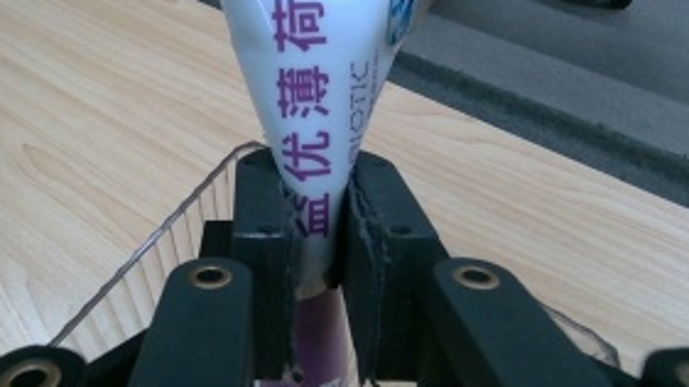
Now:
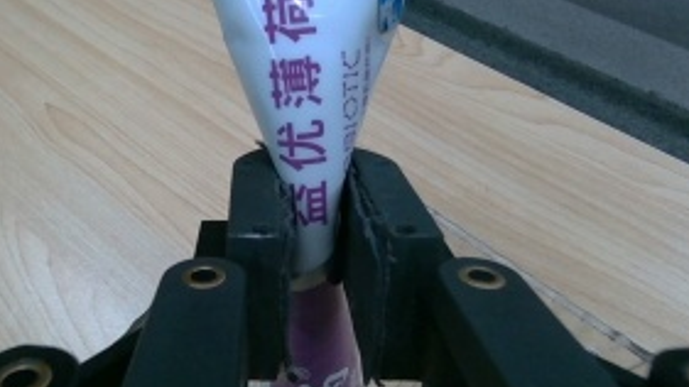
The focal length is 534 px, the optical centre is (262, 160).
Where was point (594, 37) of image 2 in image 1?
[543, 76]
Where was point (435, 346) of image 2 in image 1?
on the gripper
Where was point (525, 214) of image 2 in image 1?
[458, 220]
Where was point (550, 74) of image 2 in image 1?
[505, 112]
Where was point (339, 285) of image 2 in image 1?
moved
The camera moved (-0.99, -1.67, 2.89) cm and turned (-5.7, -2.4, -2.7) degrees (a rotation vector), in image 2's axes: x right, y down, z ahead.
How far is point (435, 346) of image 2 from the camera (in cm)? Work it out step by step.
Same point in image 1: it moves with the camera, so can't triangulate
Estimated depth ≈ 7.5 cm
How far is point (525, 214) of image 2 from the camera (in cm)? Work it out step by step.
Same point in image 1: (458, 220)
Lens distortion: small
Corrected for the turn = (458, 220) rotated by (5.7, 2.4, 2.7) degrees = (480, 177)
Disparity in x = 480 - 525 = -45 px
Pixels from centre = 480 - 262 = 218 px
Depth = (focal length · move right - pixels from centre · move ahead) / disparity = (534 · (-0.99) - 218 · 2.89) / (-45) = (-528.66 - 630.02) / (-45) = -1158.68 / (-45) = 25.7 cm
